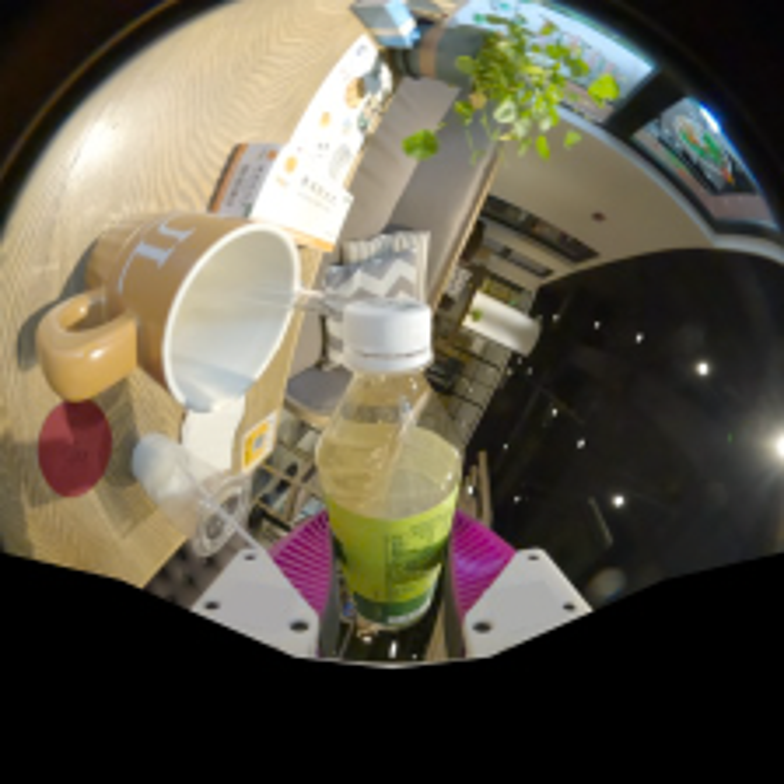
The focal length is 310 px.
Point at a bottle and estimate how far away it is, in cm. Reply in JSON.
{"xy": [390, 456], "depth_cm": 9.0}
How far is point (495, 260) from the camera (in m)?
5.42
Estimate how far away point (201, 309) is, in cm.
14.2
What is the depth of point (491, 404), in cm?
589.9
